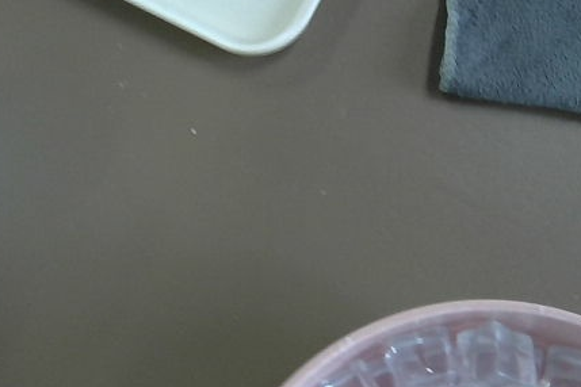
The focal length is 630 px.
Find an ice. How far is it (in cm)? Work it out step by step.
Position in the image: (497, 355)
Opposite edges: (464, 370), (534, 349)
Size in the image = √((534 - 464)² + (370 - 349)²) = 73 px
Real size ≈ 2.8 cm
Depth = focal length · real size / size in the image = 630 · 2.8 / 73 = 24.2 cm
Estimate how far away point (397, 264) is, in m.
0.314
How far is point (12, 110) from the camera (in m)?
0.330
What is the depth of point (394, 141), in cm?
32.4
